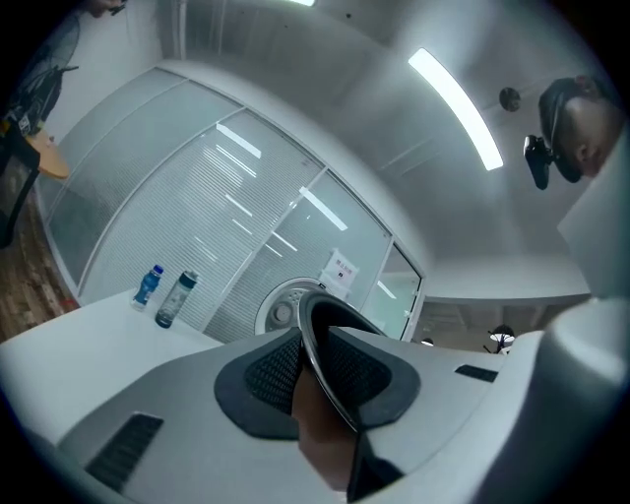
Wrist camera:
In the actual world, the spot at pixel (359, 247) is how far from the spot at pixel (331, 284)?
=> Around 0.49 m.
If you measured from the camera, would the spot at pixel (283, 167) or the spot at pixel (226, 232) be closer?
=> The spot at pixel (226, 232).
Measure the spot at pixel (226, 232) to the spot at pixel (395, 229), straight line.
=> Around 1.80 m.
